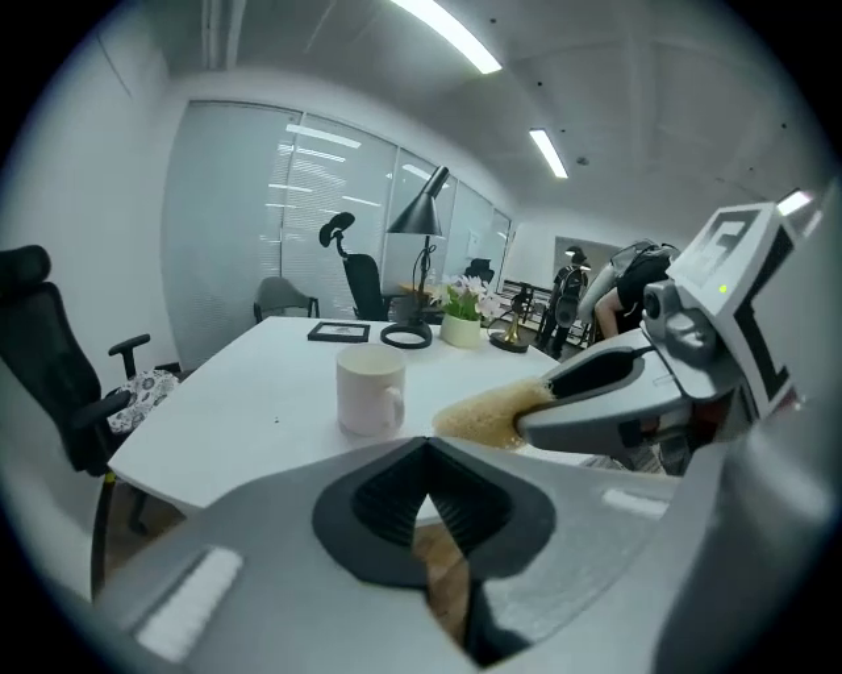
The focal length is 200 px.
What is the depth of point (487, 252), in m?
3.502
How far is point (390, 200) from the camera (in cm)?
200.4
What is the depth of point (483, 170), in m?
2.717
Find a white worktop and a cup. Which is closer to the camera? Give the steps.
White worktop: at (250, 396), depth ~ 23.9 cm
Cup: at (370, 387), depth ~ 19.8 cm
Depths: 19.8 < 23.9
Closer: cup
